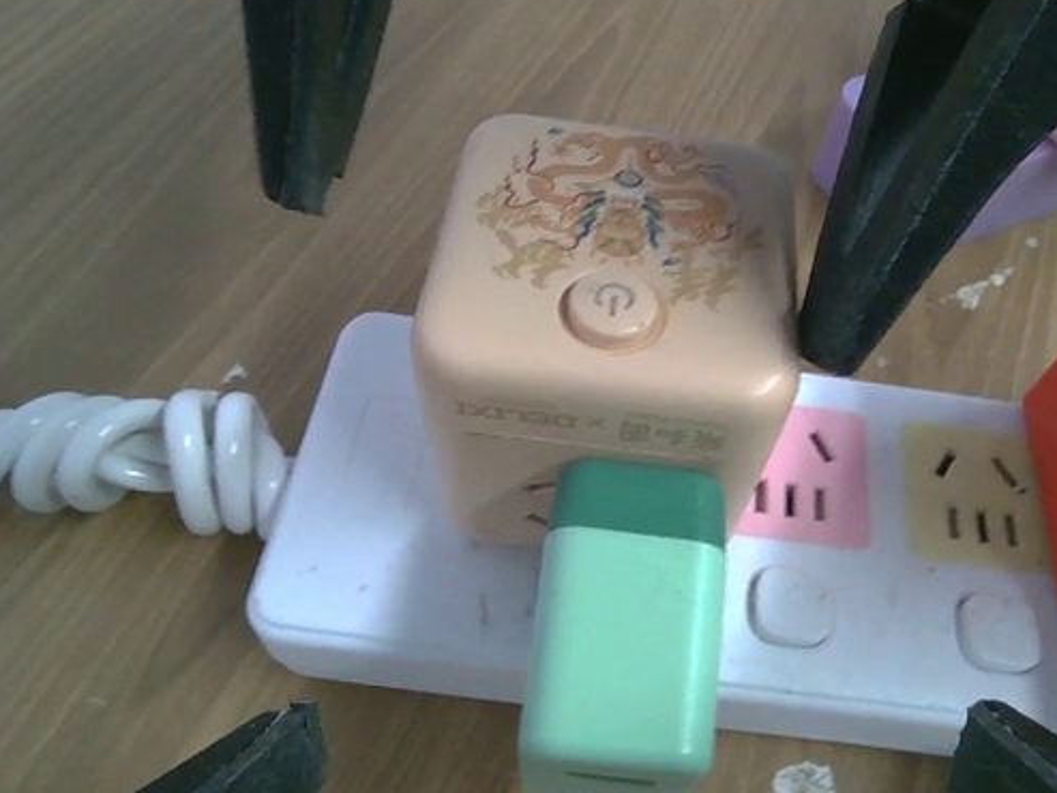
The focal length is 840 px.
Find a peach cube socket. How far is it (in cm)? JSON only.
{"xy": [609, 343], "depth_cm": 11.7}
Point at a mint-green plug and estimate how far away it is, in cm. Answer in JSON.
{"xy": [627, 644], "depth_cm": 11.3}
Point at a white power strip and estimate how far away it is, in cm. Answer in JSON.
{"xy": [371, 579], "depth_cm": 15.9}
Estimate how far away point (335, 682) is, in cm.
17.8
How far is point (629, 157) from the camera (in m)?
0.136
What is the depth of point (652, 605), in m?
0.116
